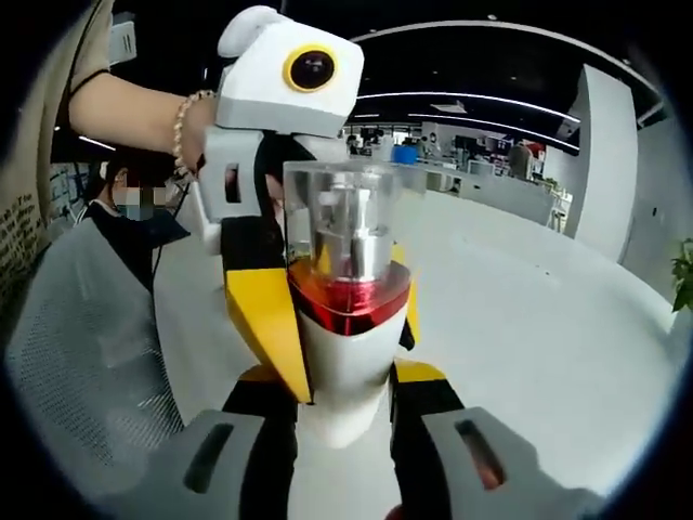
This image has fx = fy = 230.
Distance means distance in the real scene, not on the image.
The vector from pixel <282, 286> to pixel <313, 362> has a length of 3.2 cm.
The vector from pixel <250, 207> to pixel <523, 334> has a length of 32.5 cm.
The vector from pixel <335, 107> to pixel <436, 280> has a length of 29.9 cm.
